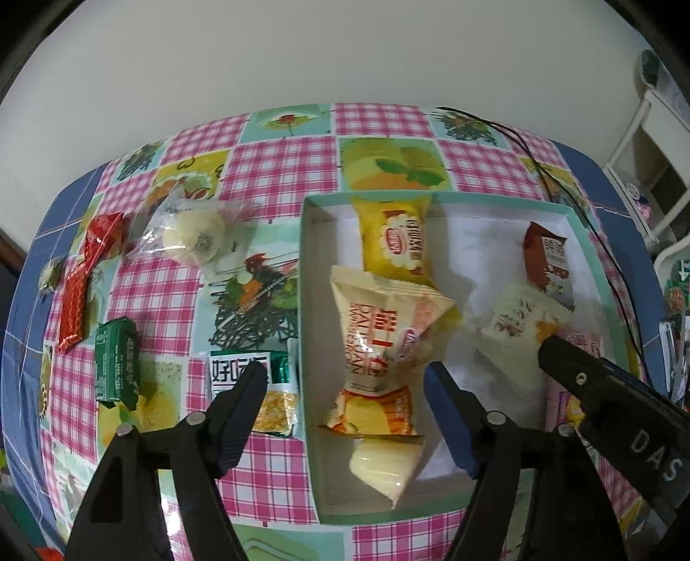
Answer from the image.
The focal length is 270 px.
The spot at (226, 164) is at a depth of 0.255 m.
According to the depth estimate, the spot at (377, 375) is 0.122 m from the camera.
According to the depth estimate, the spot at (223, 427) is 0.068 m from the camera.
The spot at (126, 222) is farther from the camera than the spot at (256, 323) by 0.044 m.
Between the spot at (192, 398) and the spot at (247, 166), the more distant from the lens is the spot at (247, 166).
